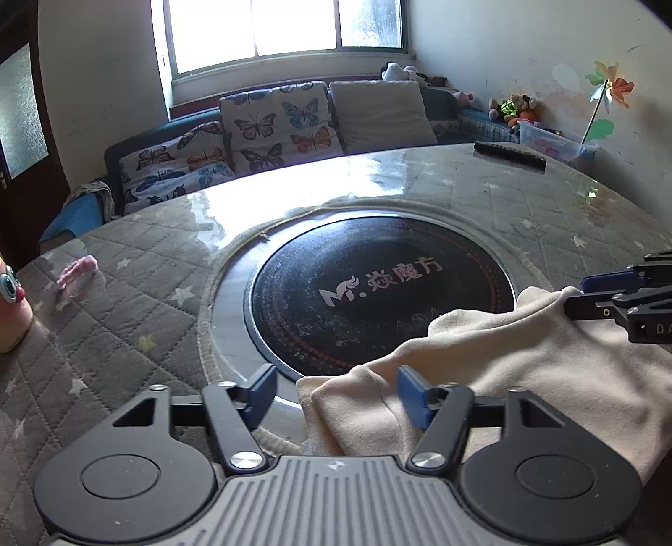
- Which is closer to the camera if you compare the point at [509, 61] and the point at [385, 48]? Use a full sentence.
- Between the point at [509, 61] and the point at [385, 48], the one closer to the camera is the point at [509, 61].
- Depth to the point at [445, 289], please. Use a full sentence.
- The distance between the lens and the point at [445, 289] is 25 cm.
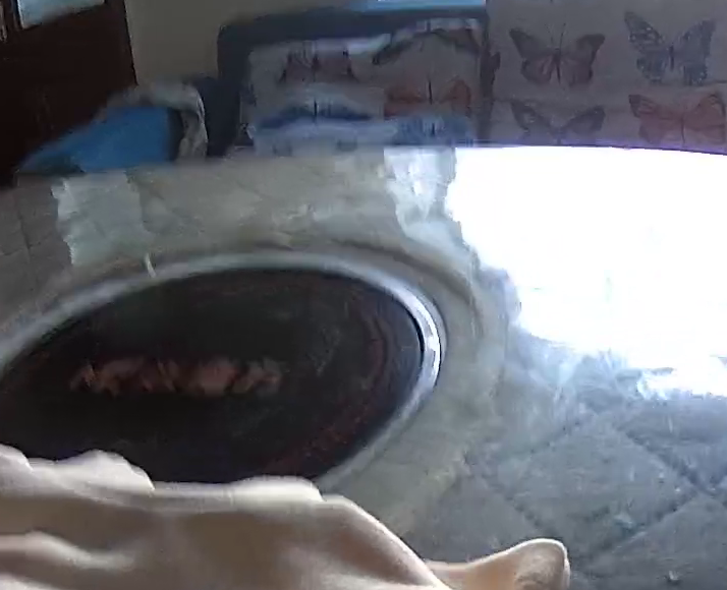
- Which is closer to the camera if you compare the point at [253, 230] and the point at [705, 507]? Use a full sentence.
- Between the point at [253, 230] and the point at [705, 507], the one closer to the camera is the point at [705, 507].
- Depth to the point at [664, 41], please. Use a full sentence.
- The distance between the lens and the point at [664, 41] is 159 cm.
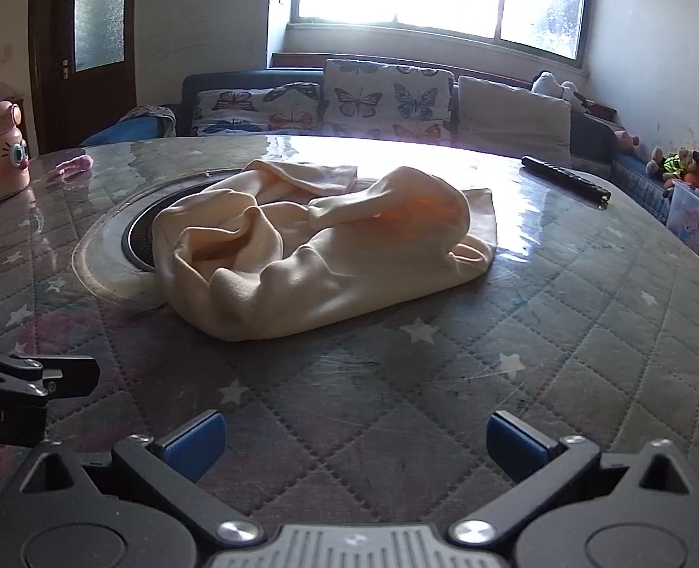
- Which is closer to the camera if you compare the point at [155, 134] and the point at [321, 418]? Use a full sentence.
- Between the point at [155, 134] and the point at [321, 418], the one closer to the camera is the point at [321, 418].
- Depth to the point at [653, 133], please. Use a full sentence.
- The distance between the lens and the point at [653, 133] is 165 cm.
